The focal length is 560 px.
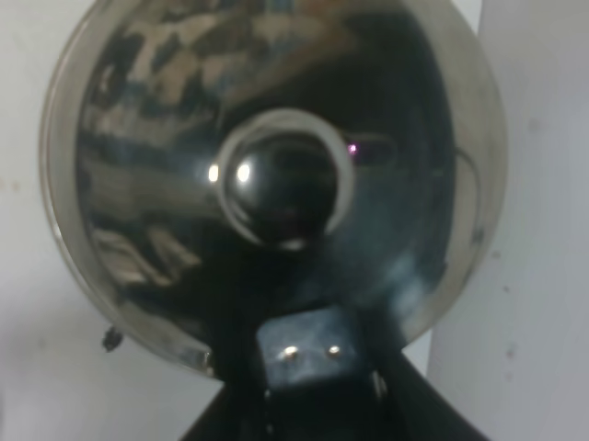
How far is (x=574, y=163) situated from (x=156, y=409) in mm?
238

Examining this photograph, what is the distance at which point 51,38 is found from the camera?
0.153 m

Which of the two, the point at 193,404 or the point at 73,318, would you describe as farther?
the point at 193,404

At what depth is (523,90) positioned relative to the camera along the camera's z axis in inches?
12.20

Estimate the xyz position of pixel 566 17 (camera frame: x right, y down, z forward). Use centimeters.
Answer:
(13.6, -10.3, 28.5)

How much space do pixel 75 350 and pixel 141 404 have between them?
39 millimetres

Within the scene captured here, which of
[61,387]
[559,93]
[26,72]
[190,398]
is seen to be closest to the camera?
[26,72]

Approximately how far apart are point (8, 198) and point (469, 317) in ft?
0.975

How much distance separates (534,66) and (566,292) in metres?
0.126

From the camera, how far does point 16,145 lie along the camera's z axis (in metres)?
0.155

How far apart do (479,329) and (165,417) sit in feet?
0.738

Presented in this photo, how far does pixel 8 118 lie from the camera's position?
152mm

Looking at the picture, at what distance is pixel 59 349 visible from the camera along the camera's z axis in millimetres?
182

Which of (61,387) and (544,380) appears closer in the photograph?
(61,387)

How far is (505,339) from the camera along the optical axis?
1.162 ft

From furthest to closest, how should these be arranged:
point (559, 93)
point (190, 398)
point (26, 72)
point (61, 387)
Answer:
1. point (559, 93)
2. point (190, 398)
3. point (61, 387)
4. point (26, 72)

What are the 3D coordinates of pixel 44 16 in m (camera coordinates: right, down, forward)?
(-0.067, -0.055, 0.150)

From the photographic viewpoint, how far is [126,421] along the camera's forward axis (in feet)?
0.687

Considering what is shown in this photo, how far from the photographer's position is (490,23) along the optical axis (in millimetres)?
314

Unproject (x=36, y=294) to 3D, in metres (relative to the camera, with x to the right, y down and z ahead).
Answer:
(-0.079, 0.022, 0.172)

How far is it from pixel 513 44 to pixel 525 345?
177 mm

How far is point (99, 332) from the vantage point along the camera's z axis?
0.623 ft

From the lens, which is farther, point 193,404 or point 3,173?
point 193,404
